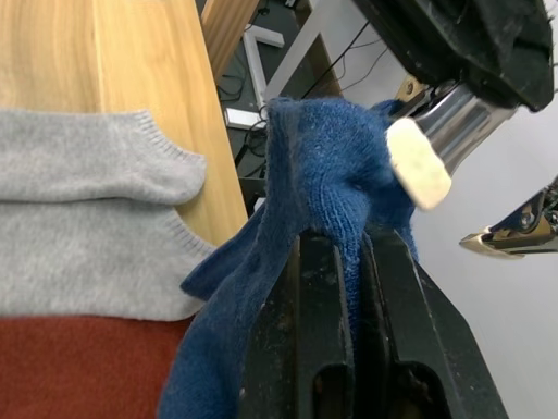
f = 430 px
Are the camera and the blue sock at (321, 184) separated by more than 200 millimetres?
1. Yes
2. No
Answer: 2
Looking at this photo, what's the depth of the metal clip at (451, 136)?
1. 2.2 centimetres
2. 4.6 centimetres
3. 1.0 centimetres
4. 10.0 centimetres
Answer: 4
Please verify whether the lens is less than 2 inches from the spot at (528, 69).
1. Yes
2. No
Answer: 2
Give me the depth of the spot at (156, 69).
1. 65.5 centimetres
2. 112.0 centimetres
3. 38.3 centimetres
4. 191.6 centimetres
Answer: 3
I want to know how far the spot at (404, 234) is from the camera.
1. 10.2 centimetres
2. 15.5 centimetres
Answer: 1
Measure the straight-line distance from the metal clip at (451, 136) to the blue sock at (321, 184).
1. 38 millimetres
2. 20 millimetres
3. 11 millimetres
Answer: 1
